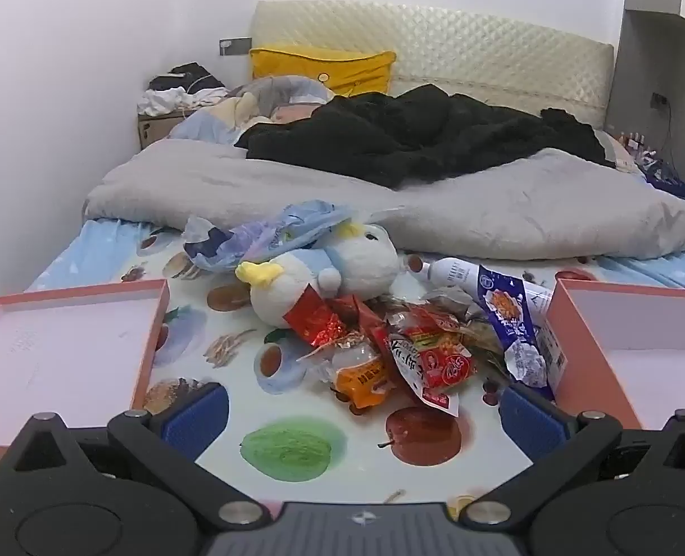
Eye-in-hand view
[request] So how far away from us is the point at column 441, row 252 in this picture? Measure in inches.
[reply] 28.3
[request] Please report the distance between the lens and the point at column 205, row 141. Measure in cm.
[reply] 119.8
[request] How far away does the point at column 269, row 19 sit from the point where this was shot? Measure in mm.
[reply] 1703
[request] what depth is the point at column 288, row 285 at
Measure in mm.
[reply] 503
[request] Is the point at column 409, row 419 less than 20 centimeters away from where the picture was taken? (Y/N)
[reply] N
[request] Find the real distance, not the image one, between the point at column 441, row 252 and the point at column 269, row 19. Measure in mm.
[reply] 1630
